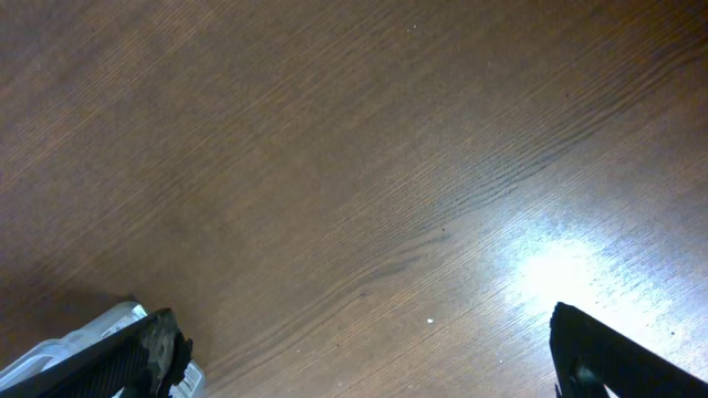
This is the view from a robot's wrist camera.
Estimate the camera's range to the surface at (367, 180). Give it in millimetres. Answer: 325mm.
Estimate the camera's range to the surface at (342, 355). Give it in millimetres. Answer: 351mm.
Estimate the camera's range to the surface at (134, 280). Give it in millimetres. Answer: 333mm.
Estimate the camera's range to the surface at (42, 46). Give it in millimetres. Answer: 301mm.
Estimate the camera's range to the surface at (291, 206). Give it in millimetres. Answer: 327mm.
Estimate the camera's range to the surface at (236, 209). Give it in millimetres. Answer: 326mm.
